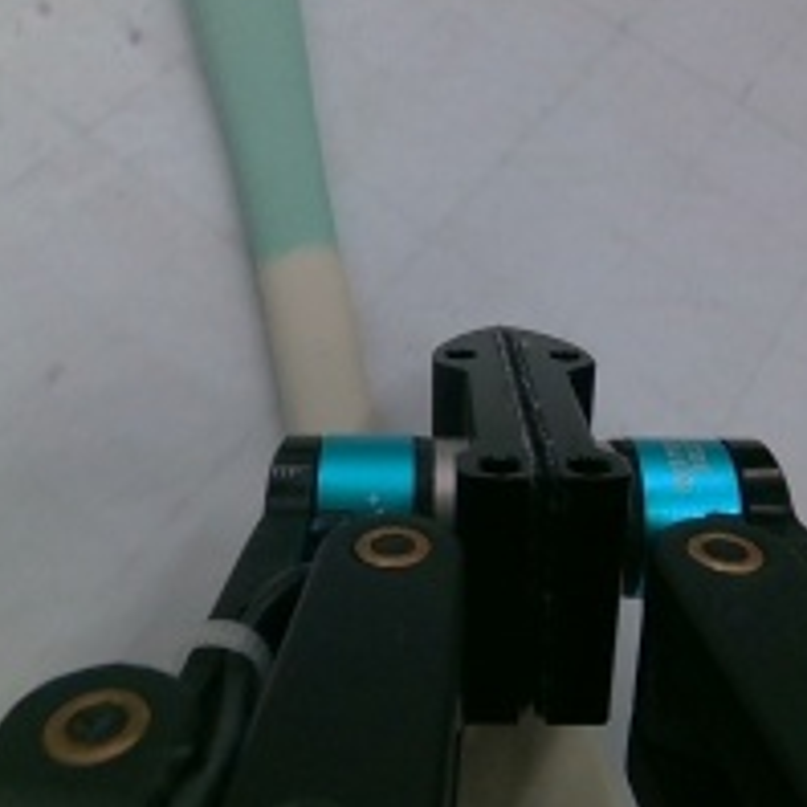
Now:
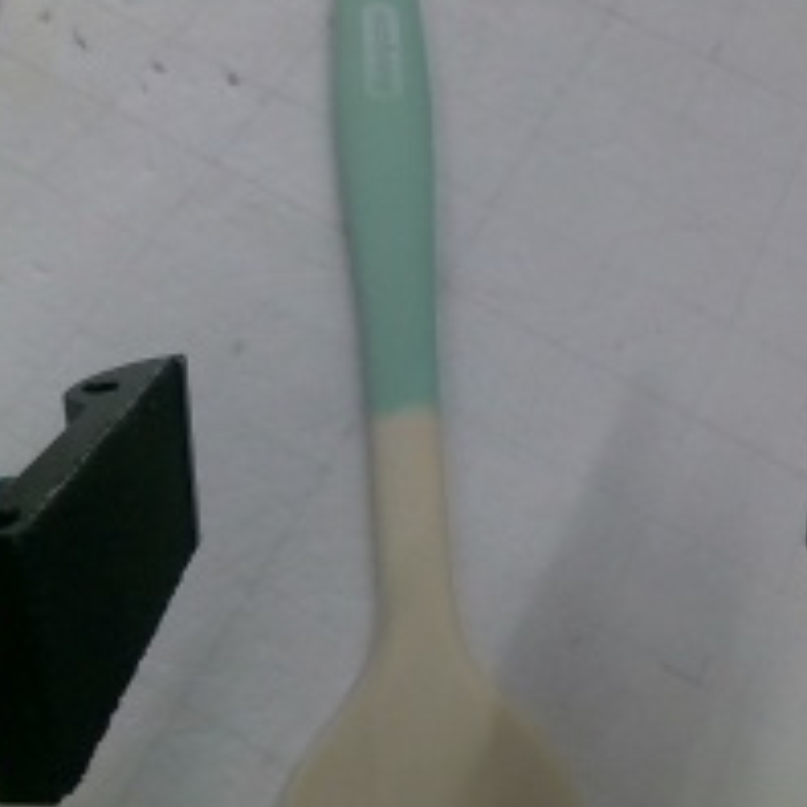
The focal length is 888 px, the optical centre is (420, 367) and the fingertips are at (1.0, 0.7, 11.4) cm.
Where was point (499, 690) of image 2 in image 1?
out of view
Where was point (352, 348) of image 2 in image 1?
[206, 395]
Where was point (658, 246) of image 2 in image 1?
[640, 319]
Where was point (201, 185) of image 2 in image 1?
[59, 157]
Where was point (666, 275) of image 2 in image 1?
[645, 357]
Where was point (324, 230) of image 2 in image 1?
[207, 237]
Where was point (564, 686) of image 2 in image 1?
out of view
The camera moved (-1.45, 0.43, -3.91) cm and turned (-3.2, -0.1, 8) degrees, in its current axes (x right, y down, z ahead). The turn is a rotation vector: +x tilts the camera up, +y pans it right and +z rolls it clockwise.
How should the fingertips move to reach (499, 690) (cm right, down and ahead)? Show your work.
Same point in image 1: out of view, so can't triangulate
Estimated depth ≈ 13.0 cm
Right of the camera = (x - centre x) · depth / focal length = (499 - 420) · 13.0 / 888 = 1.2 cm
Down from the camera = (y - centre y) · depth / focal length = (690 - 367) · 13.0 / 888 = 4.7 cm
Offset = (right, down, depth) - fingertips = (1.2, 4.7, 13.0) - (1.0, 0.7, 11.4) = (0.2, 4.0, 1.6) cm
Between the fingers? no
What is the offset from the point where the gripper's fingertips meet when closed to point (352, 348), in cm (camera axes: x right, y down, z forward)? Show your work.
Same point in image 1: (206, 395)
Lens distortion: small
With the camera's turn undone = (206, 395) rotated by (3.2, 0.1, -8) degrees = (210, 375)
Shift in x = 210 - 352 = -142 px
Pixels from centre = 210 - 420 = -210 px
Depth = (focal length · move right - pixels from centre · move ahead) / shift = (888 · (-1.45) - (-210) · (-3.91)) / (-142) = (-1287.6 - 821.1) / (-142) = -2108.7 / (-142) = 14.8 cm
Right of the camera = (x - centre x) · depth / focal length = (352 - 420) · 14.8 / 888 = -1.1 cm
Down from the camera = (y - centre y) · depth / focal length = (348 - 367) · 14.8 / 888 = -0.3 cm
Offset = (right, down, depth) - fingertips = (-1.1, -0.3, 14.8) - (1.0, 0.7, 11.4) = (-2.1, -1.0, 3.4) cm
Between the fingers? no
